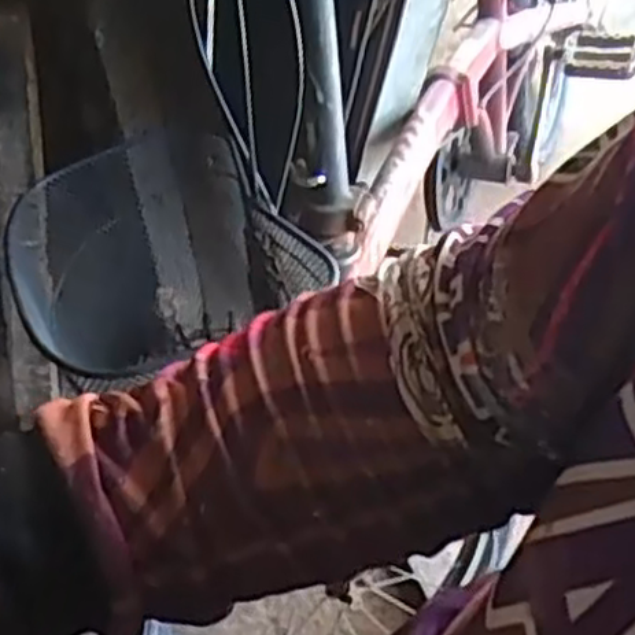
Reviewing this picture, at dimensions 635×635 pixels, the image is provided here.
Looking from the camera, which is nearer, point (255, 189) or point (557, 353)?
point (557, 353)

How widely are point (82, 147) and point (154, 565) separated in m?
0.832

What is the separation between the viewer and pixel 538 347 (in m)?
0.293

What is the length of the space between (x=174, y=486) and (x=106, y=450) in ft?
0.091

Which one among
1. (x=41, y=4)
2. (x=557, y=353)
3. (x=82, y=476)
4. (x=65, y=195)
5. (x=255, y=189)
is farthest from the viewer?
(x=65, y=195)

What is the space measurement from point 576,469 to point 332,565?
129 millimetres

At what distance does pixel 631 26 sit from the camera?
2.029 meters

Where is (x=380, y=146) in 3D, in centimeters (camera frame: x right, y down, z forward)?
(7.3, -20.0, 109.3)

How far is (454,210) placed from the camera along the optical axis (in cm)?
143.0

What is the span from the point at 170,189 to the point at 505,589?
0.865 meters

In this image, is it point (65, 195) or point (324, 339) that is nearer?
point (324, 339)

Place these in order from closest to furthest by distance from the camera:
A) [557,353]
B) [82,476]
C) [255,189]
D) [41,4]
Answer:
1. [557,353]
2. [82,476]
3. [255,189]
4. [41,4]

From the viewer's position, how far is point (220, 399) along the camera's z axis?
0.340m

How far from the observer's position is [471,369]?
323 mm

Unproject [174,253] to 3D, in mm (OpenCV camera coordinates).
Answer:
(-179, -81, 1170)

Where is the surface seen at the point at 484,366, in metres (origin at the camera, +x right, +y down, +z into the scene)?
(0.053, 0.015, 0.315)

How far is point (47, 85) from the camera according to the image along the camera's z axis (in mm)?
1035

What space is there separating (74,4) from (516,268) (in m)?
0.818

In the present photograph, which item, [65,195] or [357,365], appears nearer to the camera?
[357,365]

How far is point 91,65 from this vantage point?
40.45 inches

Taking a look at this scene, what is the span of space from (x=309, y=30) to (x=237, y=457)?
480 millimetres

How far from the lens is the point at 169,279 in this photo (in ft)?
3.940

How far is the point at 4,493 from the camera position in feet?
1.069
